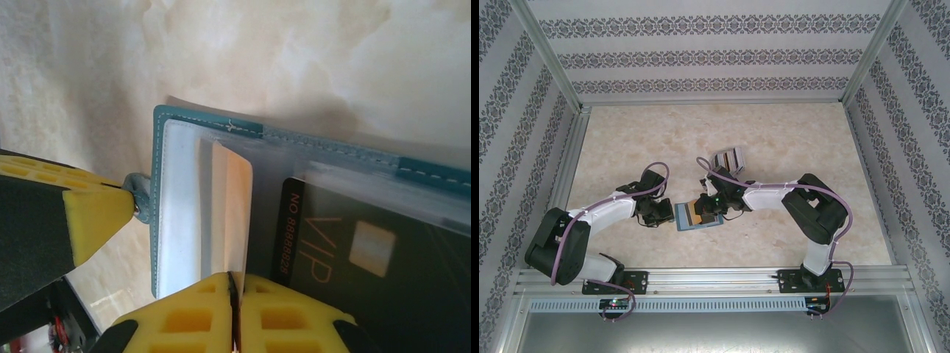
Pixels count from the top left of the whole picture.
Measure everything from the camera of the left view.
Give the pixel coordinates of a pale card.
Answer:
(229,199)

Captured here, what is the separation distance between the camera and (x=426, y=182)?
2.61 inches

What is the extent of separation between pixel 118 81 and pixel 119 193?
6.3 cm

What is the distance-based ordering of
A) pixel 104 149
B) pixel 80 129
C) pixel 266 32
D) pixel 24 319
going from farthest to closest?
pixel 24 319 → pixel 80 129 → pixel 104 149 → pixel 266 32

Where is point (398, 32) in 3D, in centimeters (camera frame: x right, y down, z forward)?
(3.8, -3.5, 6.7)

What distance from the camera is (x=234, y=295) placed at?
0.083 m

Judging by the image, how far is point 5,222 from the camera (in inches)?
4.26

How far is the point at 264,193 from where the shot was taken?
10.2 cm

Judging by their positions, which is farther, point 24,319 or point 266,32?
point 24,319

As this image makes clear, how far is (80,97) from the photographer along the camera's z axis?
197 millimetres

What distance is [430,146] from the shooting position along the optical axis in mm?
67

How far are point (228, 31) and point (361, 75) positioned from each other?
0.051 meters

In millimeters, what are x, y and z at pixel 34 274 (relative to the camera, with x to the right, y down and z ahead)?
(-83, 39, 118)

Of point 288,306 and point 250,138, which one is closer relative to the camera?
point 288,306

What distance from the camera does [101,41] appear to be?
164 mm

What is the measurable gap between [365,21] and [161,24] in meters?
0.089

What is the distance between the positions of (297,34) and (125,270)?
7.14 inches

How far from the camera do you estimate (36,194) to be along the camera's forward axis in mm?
112
